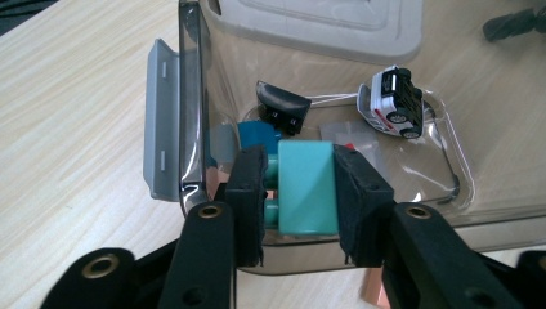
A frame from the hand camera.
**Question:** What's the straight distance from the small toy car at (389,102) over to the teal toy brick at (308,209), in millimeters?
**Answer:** Approximately 148 mm.

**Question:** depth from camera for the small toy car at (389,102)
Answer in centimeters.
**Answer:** I'd say 20.8 cm.

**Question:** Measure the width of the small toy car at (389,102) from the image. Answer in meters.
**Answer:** Probably around 0.058 m.

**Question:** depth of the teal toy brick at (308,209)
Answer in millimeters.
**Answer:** Around 93 mm.

